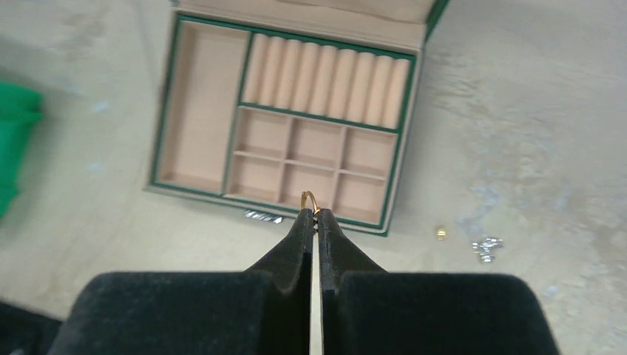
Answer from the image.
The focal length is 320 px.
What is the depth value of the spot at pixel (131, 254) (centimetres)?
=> 35.9
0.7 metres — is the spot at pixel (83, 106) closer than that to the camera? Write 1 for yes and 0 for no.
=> 1
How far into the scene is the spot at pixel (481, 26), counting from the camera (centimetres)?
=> 32.9
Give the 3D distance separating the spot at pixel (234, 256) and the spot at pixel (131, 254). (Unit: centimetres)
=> 11.7
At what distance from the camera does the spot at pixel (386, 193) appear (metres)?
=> 0.286
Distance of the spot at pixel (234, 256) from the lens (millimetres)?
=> 354
